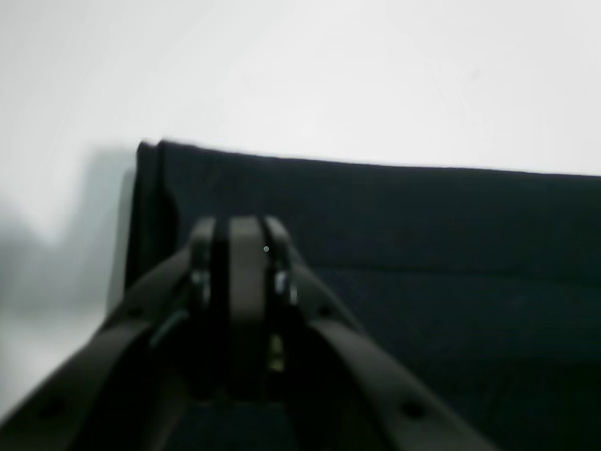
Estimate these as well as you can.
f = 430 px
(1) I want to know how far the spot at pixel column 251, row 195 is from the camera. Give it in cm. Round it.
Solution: 18cm.
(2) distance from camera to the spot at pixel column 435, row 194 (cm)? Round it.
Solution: 21cm.
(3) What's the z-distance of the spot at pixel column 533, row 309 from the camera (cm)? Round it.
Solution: 21cm.
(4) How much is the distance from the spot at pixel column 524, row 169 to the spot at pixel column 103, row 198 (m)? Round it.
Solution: 0.20m.
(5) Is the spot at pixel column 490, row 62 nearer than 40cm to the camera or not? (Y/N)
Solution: Y.
